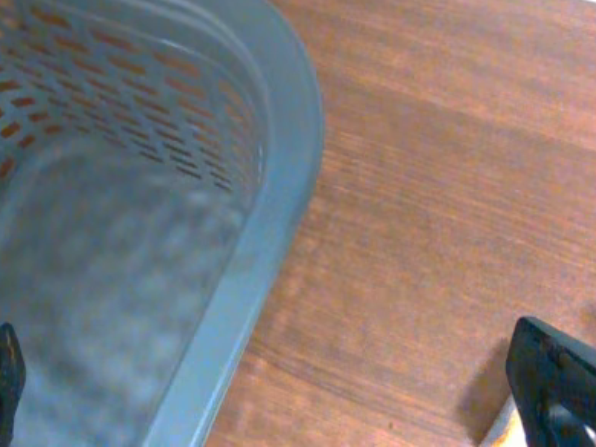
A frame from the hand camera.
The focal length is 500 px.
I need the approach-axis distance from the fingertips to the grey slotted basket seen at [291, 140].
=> 7.5 centimetres
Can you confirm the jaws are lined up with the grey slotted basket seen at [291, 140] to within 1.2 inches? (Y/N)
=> Y
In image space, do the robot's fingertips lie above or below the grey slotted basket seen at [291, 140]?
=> below
